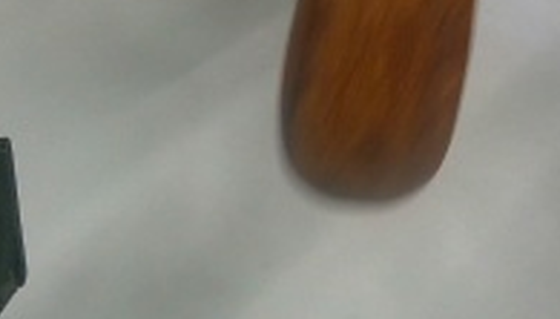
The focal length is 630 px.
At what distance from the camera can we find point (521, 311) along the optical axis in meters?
0.192

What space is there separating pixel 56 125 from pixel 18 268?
5.58 inches

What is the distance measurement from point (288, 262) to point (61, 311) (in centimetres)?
6.8

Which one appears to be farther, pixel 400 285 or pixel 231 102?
pixel 231 102

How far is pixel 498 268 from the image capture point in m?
0.200

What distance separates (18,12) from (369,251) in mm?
172

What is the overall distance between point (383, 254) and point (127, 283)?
0.080m

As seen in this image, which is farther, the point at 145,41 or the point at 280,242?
the point at 145,41

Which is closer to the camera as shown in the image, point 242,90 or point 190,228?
point 190,228

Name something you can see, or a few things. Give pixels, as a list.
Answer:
- brown handle [386,12]

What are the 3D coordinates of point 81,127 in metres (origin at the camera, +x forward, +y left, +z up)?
(0.220, 0.070, 0.011)

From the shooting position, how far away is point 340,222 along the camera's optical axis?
8.08 inches

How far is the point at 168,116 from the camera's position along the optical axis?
0.744ft

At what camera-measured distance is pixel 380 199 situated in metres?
0.210

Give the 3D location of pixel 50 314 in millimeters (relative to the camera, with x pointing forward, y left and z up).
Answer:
(177, 65, -44)

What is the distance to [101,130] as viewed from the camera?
0.219 m

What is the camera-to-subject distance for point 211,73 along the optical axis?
24.3cm

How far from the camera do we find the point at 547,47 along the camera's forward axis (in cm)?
27.2
